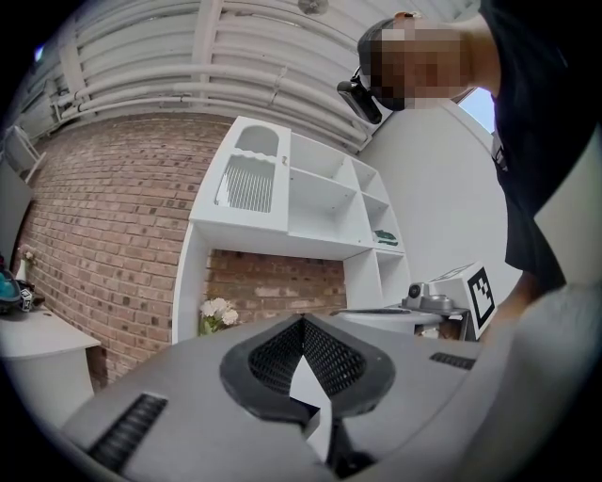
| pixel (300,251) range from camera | 65.3cm. |
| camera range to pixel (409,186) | 105.1cm. |
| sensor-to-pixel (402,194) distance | 111.9cm. |
